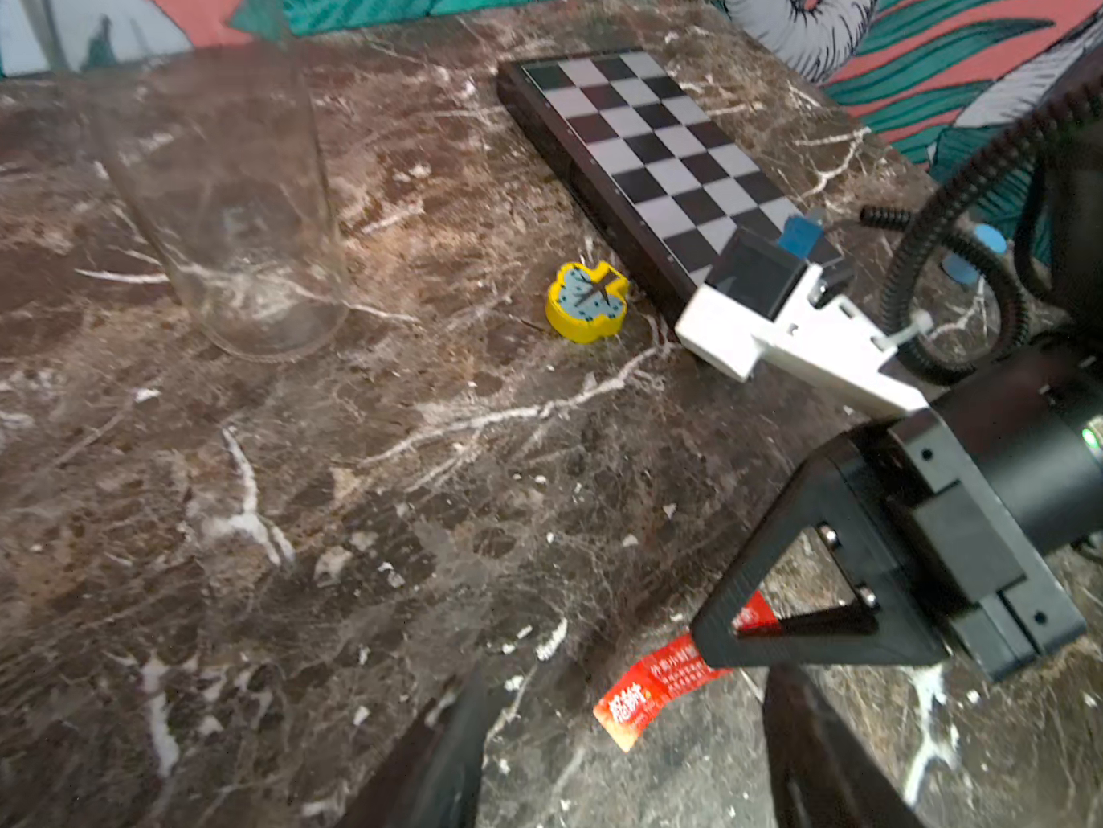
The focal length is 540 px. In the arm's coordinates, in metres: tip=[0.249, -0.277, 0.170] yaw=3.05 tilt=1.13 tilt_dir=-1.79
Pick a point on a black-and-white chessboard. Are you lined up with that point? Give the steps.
Black-and-white chessboard: at (654, 168)
Spot straight below the gripper: (522, 757)
Offset right in the picture ~ 0.059 m
Offset up in the picture ~ 0.340 m
Picture right, in the arm's axes = (cos(yaw), sin(yaw)) = (cos(3.05), sin(3.05)) = (-0.996, 0.091)
Picture up, in the arm's axes = (-sin(yaw), cos(yaw)) = (-0.091, -0.996)
Move = offset right * picture right + offset up * picture up = 0.059 * (-0.996, 0.091) + 0.340 * (-0.091, -0.996) = (-0.090, -0.333) m
New position = tip + move = (0.249, -0.277) + (-0.090, -0.333) = (0.159, -0.610) m
Length of the move = sqrt((-0.090)**2 + (-0.333)**2) = 0.345 m
Lined up (within 0.02 m)? 0.345 >= 0.02, so no
